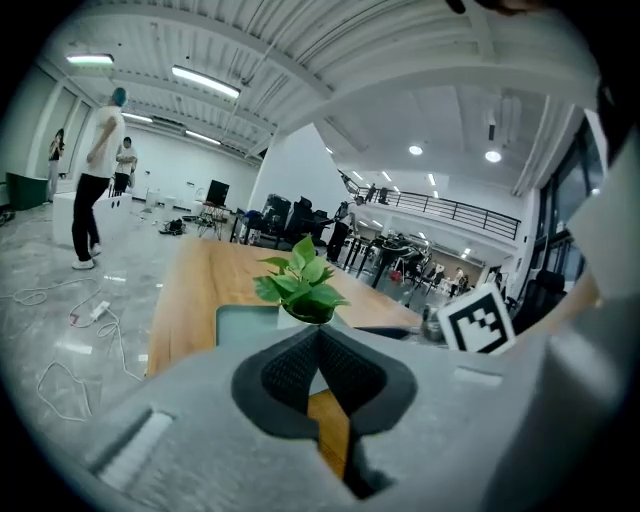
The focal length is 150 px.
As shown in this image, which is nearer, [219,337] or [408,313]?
[219,337]

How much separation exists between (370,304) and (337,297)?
0.469 meters

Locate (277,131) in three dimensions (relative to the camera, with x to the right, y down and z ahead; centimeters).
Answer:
(-92.2, -266.3, 268.2)

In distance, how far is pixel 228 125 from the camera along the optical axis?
302.2 cm

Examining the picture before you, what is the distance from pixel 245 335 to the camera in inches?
10.59

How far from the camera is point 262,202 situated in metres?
3.136

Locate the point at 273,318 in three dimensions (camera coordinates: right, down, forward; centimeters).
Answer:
(-11.6, 16.1, 35.1)

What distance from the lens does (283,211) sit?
3565 millimetres

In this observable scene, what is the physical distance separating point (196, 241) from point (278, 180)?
3.240 meters

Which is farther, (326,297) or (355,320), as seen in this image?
(355,320)

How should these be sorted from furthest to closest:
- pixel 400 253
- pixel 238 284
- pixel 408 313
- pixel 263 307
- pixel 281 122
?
pixel 281 122 → pixel 400 253 → pixel 408 313 → pixel 238 284 → pixel 263 307

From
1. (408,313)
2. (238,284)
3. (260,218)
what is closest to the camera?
(238,284)

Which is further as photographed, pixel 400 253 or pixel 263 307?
pixel 400 253

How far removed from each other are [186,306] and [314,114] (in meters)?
2.812

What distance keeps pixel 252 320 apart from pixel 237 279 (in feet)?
0.727

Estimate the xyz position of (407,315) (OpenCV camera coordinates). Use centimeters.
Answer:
(43.0, 30.4, 65.2)

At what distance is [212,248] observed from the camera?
654 mm

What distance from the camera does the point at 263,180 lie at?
2.923 m

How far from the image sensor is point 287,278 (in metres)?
0.251

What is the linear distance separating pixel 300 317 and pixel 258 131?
488.4cm

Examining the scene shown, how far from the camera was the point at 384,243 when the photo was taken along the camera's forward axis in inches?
53.18

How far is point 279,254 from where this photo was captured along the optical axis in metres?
0.965

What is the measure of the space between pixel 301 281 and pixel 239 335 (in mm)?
176
